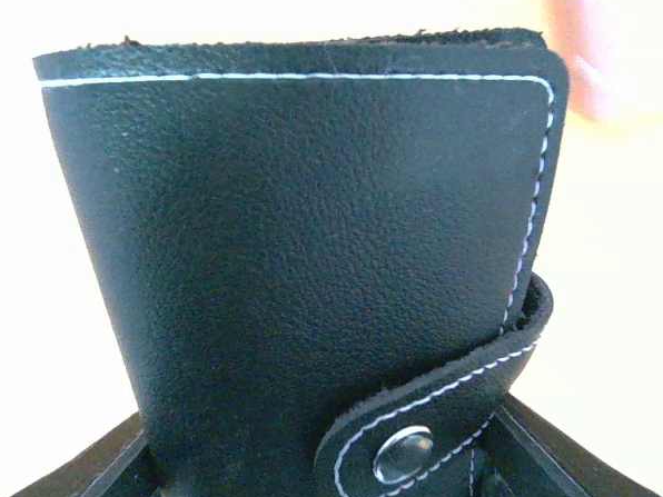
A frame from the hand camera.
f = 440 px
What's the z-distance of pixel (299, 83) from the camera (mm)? Roughly 48mm.
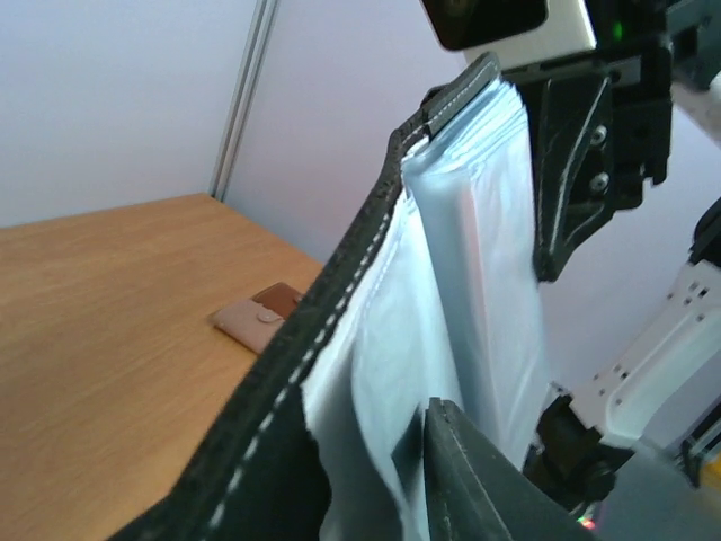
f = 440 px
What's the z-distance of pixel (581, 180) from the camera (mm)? Roughly 178mm.
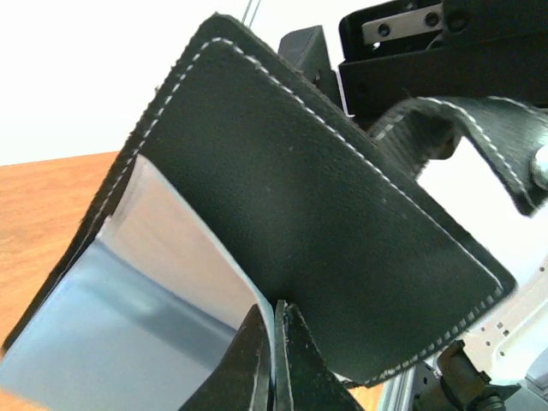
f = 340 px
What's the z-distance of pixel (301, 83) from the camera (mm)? Roughly 66mm.
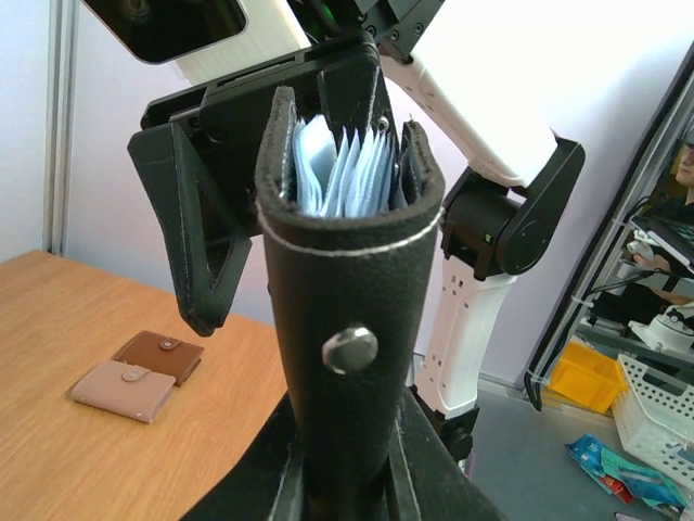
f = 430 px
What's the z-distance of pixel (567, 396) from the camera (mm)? Roughly 859mm.
